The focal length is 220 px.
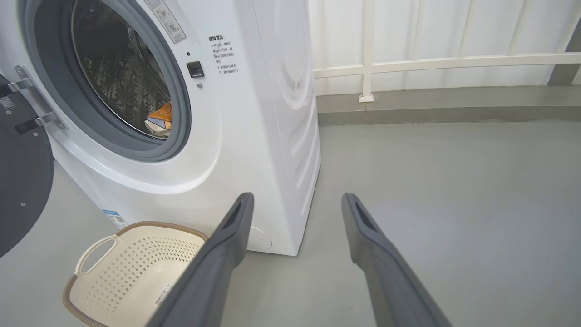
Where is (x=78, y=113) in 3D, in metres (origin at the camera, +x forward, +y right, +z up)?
(0.421, -0.414, 0.090)

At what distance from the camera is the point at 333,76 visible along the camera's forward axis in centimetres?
94.0

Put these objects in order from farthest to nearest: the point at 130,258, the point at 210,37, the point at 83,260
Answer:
the point at 130,258
the point at 83,260
the point at 210,37

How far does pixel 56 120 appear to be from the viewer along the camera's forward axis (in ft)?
1.405

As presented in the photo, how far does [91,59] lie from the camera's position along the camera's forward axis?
44.7 cm

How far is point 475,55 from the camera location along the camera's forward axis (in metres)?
0.851

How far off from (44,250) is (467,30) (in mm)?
1646

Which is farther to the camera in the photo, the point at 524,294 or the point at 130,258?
the point at 130,258

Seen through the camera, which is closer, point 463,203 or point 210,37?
point 210,37

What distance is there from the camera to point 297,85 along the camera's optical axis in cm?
43.2

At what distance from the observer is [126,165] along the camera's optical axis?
0.472 m

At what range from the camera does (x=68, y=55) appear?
398 millimetres

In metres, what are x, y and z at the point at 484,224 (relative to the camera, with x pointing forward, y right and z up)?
(0.490, 0.445, -0.147)

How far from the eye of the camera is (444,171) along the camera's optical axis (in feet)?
2.174

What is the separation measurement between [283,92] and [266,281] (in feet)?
1.277

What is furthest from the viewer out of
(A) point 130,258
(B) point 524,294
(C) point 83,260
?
(A) point 130,258

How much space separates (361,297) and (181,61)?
500mm

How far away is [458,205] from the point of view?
1.805 feet

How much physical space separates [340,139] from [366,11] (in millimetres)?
473

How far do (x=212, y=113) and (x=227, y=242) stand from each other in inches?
11.99

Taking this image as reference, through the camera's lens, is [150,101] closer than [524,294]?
No

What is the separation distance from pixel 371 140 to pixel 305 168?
1.564 ft

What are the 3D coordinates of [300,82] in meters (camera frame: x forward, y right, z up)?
(0.448, 0.023, 0.156)
